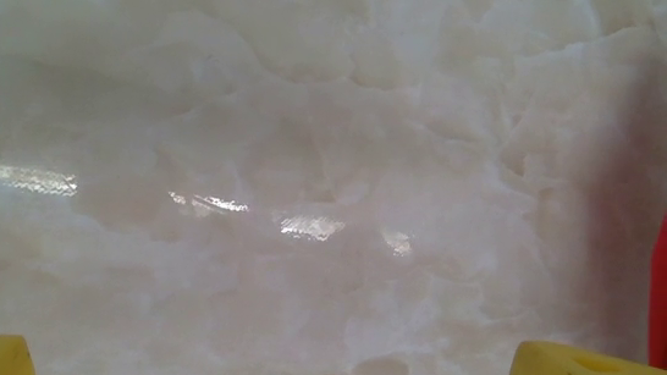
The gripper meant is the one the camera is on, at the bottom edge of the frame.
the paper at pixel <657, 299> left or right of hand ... right
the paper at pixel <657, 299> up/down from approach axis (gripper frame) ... 2.1 in down
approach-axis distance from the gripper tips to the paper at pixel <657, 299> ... 3.3 in
